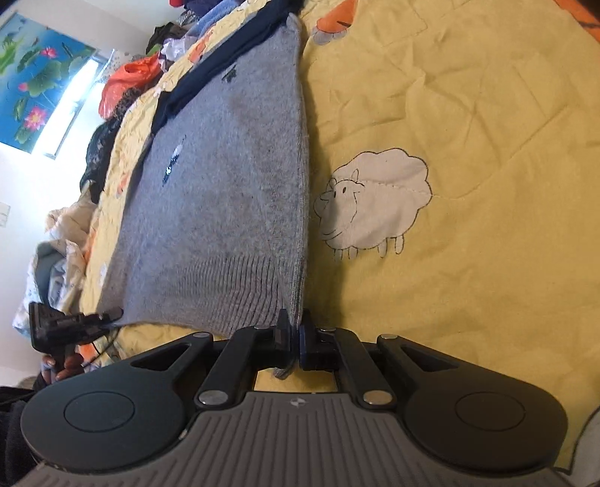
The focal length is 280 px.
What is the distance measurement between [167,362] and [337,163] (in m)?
0.153

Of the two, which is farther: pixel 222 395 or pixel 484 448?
pixel 222 395

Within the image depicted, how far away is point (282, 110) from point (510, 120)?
0.184 meters

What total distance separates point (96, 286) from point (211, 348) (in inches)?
24.56

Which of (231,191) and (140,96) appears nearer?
(231,191)

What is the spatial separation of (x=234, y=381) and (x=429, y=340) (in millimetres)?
94

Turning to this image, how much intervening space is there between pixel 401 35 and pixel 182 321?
316 millimetres

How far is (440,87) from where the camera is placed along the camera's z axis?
13.6 cm

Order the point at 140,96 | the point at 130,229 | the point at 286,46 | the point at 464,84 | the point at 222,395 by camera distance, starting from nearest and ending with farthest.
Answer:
the point at 222,395 → the point at 464,84 → the point at 286,46 → the point at 130,229 → the point at 140,96

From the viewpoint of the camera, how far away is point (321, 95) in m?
0.206

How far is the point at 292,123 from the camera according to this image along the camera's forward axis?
209 millimetres

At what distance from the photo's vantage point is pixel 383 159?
15.4 cm

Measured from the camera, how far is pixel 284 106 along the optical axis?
22.7 cm

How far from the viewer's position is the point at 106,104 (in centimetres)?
98.8

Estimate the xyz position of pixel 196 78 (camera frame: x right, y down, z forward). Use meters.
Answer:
(-0.181, -0.313, 0.412)

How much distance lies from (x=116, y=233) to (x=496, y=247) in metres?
0.612

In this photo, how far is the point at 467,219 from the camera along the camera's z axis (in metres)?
0.114

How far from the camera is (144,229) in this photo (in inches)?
14.52

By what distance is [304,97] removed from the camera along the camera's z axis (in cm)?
21.7

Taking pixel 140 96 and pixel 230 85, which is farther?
pixel 140 96

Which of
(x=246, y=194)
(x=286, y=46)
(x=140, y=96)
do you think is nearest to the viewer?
(x=246, y=194)

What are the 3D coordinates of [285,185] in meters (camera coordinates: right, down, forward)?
(-0.007, -0.045, 0.191)

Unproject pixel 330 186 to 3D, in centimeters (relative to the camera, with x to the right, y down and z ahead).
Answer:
(2.2, -4.1, 17.5)
